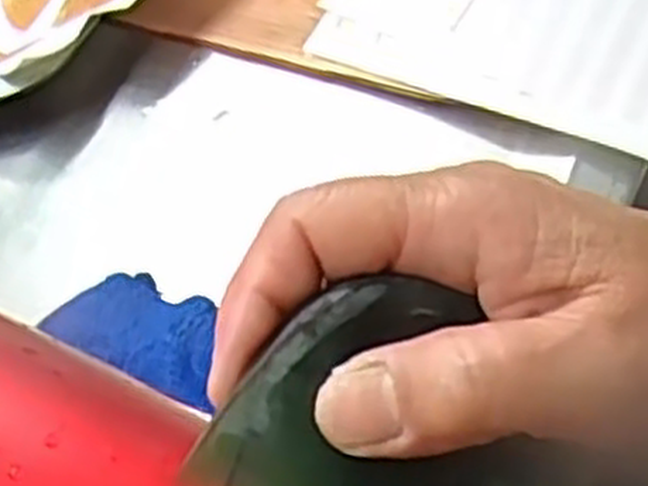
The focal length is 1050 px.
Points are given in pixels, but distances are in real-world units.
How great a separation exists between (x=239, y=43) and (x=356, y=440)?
9.42 inches

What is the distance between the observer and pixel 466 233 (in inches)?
8.19

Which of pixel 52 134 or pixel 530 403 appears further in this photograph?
pixel 52 134

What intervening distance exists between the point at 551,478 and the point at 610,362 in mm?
40

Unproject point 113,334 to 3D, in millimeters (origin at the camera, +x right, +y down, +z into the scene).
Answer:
(-61, 26, 301)

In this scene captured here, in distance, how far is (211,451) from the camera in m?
0.202

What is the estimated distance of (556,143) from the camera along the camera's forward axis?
0.373 meters

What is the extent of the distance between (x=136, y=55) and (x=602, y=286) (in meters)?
0.259

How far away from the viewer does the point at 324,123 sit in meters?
0.411

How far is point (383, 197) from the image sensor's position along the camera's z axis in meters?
0.211

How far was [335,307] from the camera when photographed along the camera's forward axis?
0.693ft

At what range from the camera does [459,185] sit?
21.1 centimetres

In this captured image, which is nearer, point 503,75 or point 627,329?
point 627,329

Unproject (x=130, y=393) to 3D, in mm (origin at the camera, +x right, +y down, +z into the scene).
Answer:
(-44, 34, 237)

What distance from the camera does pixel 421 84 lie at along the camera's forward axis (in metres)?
0.385

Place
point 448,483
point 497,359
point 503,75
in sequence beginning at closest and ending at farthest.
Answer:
point 497,359 → point 448,483 → point 503,75

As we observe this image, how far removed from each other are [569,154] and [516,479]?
7.06 inches

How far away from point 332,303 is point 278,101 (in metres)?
0.214

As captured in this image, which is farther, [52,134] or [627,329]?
[52,134]

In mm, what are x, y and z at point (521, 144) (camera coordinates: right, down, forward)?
(72, -36, 385)

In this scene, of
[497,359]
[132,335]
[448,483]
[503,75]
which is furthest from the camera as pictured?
[503,75]

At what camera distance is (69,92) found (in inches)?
16.11
